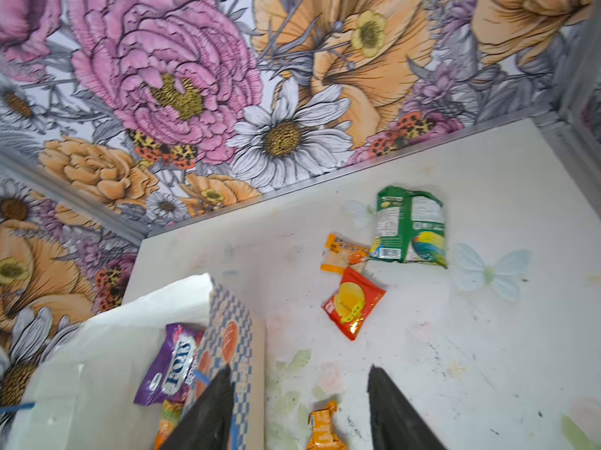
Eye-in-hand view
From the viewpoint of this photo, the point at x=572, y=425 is 0.299 m away.
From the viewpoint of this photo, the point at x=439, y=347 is 0.391 m away.
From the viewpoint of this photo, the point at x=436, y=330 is 0.403 m away.
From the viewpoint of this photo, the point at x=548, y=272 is 0.383 m away.
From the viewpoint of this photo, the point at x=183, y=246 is 0.768 m away.
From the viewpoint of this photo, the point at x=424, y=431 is 0.059 m away.
